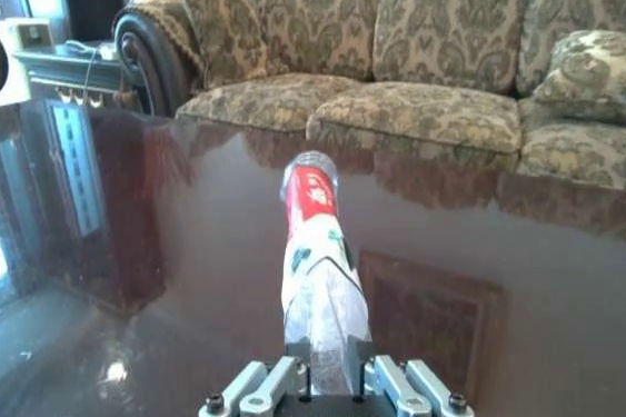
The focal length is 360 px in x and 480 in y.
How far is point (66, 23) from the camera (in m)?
2.249
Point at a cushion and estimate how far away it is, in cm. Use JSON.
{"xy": [448, 27], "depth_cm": 136.0}
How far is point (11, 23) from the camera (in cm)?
197.5
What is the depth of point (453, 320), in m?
0.290
